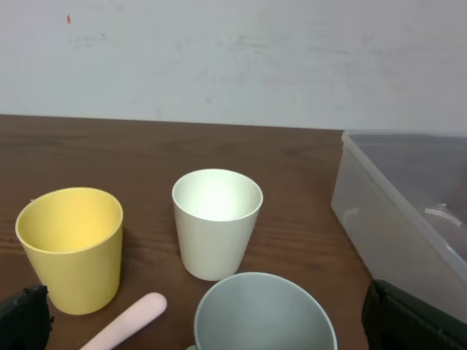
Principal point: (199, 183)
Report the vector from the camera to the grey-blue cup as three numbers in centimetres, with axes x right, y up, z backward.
[4.2, -9.6, -22.1]
